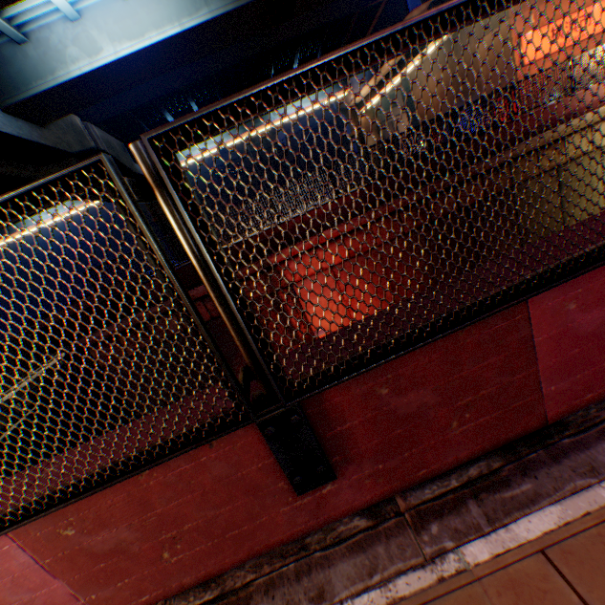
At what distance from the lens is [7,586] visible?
1.70 m

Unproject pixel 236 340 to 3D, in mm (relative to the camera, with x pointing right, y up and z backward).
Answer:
(-315, -183, -1459)

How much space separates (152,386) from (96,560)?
1.31m

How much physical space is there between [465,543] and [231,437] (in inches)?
52.8

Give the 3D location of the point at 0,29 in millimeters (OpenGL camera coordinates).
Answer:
(-8480, 7670, -8637)

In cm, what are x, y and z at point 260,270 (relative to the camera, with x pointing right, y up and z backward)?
(-17, 13, -121)

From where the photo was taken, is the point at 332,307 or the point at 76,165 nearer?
the point at 76,165

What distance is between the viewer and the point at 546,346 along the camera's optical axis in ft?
5.75

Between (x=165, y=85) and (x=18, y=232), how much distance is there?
19.3 metres

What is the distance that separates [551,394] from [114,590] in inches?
114

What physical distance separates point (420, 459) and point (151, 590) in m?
1.82

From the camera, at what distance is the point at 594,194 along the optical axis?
1312 cm

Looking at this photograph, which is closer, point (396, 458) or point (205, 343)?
point (205, 343)

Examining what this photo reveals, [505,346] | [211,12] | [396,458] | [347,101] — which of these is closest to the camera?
[505,346]

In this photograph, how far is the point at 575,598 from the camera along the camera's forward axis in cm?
127

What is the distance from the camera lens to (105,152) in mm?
16713

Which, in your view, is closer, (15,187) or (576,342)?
(576,342)

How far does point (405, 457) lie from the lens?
184cm

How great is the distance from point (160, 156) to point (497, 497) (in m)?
2.32

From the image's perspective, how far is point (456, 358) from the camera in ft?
5.54

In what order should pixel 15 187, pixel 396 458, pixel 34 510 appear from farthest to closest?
pixel 15 187 > pixel 396 458 > pixel 34 510

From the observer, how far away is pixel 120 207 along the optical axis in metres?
1.09

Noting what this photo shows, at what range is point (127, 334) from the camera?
1194cm
